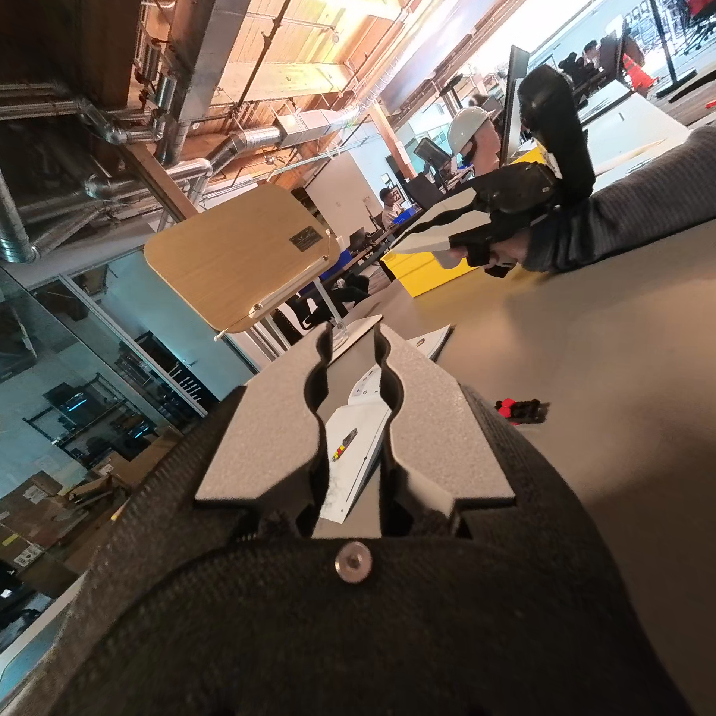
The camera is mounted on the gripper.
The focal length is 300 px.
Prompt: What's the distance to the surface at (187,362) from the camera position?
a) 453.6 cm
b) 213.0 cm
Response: a

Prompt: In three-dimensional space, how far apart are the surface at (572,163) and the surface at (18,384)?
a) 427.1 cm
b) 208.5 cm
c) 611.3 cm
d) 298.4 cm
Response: c

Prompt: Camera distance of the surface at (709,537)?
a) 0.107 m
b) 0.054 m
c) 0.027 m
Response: a

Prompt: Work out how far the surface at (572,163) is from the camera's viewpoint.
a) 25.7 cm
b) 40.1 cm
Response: a

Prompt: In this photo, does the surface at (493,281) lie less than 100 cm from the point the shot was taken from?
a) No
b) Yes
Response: b

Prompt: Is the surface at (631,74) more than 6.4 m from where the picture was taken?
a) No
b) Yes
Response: a

